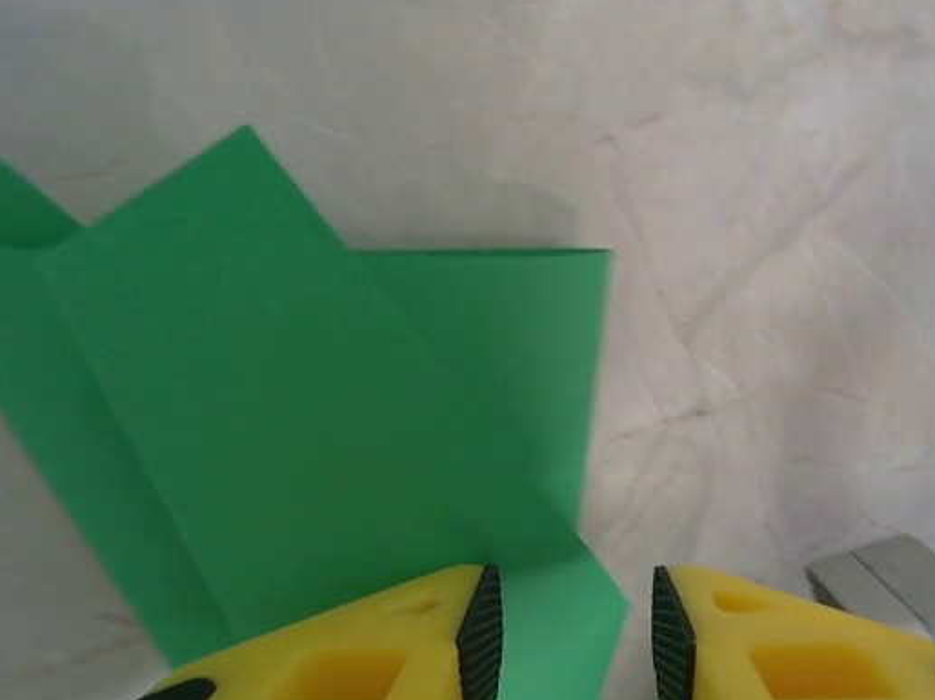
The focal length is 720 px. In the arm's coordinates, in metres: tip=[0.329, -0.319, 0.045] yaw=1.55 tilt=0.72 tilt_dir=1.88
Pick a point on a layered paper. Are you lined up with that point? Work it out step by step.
Layered paper: at (271, 402)
Going straight down, the gripper lands at: (492, 542)
Error right in the image ≈ -0.029 m
Error up in the image ≈ 0.028 m
Image right, in the arm's axes = (cos(yaw), sin(yaw)) = (cos(1.55), sin(1.55)) = (0.021, 1.000)
Image up, in the arm's axes = (-sin(yaw), cos(yaw)) = (-1.000, 0.021)
Move = error right · image right + error up · image up = -0.029 · (0.021, 1.000) + 0.028 · (-1.000, 0.021) = (-0.029, -0.028) m
New position = tip + move = (0.329, -0.319) + (-0.029, -0.028) = (0.300, -0.347) m
Distance to move = √((-0.029)² + (-0.028)²) = 0.040 m
Lined up (within 0.02 m)? 0.040 ≥ 0.02, so no
